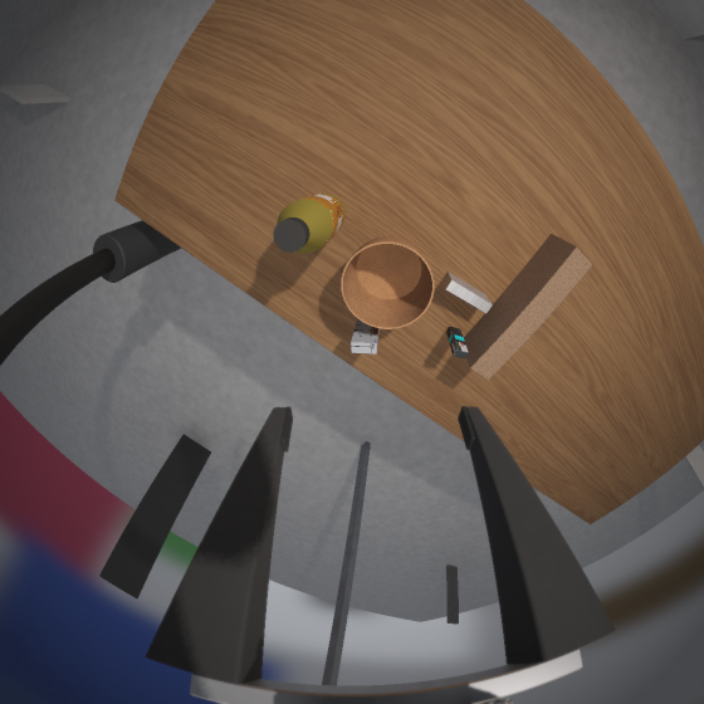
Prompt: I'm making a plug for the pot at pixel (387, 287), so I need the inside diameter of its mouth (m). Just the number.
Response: 0.101

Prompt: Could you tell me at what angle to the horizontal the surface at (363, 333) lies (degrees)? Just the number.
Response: 90

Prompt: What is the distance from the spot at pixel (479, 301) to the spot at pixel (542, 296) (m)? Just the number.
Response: 0.082

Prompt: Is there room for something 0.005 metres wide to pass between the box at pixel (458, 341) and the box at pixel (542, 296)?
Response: yes

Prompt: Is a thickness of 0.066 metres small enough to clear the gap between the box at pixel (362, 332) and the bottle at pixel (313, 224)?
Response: yes

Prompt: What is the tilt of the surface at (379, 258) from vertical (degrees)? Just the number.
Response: 90

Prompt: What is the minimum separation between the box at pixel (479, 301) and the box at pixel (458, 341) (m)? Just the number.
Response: 0.048

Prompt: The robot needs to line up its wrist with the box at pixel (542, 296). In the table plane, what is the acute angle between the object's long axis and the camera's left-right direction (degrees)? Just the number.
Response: 59

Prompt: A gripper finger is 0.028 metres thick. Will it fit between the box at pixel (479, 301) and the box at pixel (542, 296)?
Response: no

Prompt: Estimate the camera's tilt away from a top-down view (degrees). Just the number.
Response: 32

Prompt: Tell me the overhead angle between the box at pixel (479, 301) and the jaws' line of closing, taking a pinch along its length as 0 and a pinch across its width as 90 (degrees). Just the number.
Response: 25

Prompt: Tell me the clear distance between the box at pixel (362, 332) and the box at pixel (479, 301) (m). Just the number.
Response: 0.103

